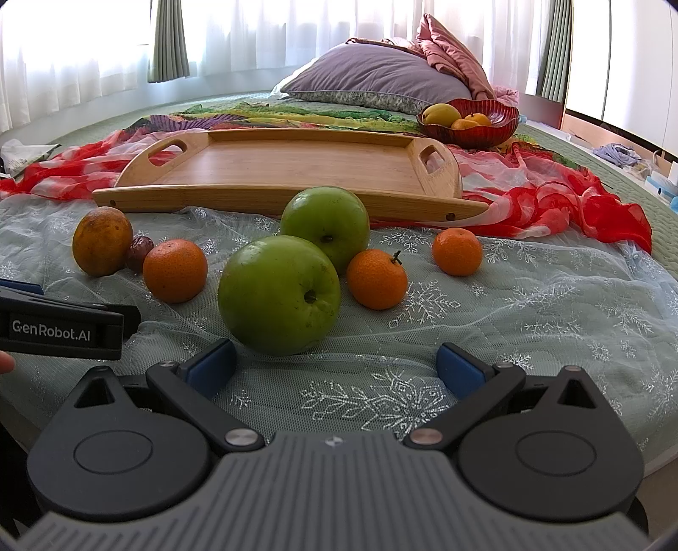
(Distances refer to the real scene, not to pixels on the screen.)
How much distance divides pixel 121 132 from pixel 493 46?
1775 millimetres

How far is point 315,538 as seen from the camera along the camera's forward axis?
0.033 metres

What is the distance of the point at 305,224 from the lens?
183 mm

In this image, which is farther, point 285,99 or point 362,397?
point 285,99

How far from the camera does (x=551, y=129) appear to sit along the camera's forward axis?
1.147 m

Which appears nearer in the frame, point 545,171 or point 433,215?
point 433,215

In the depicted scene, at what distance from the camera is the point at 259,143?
43.8 centimetres

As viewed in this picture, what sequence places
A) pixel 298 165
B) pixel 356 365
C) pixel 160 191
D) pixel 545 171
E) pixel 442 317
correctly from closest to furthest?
pixel 356 365 → pixel 442 317 → pixel 160 191 → pixel 298 165 → pixel 545 171

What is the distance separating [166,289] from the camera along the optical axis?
0.531 feet

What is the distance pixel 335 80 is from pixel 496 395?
1.112 meters

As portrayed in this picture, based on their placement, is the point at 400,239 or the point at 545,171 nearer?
the point at 400,239

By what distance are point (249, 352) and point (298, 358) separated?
2.4cm

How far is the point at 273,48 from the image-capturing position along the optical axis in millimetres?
1430

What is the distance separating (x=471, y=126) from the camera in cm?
51.9

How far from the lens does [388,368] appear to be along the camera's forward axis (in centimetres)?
13.8

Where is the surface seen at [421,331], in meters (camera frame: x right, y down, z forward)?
(0.045, 0.032, 0.158)

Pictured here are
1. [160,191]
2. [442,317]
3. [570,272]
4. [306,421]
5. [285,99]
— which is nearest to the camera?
[306,421]

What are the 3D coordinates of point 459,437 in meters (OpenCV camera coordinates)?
(0.026, 0.035, 0.056)

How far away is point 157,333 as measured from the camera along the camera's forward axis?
15.0cm

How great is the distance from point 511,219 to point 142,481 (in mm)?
292

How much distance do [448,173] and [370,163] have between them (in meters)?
0.113

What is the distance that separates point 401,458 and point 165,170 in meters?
0.397

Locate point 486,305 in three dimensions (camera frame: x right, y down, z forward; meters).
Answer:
(0.091, 0.022, 0.174)
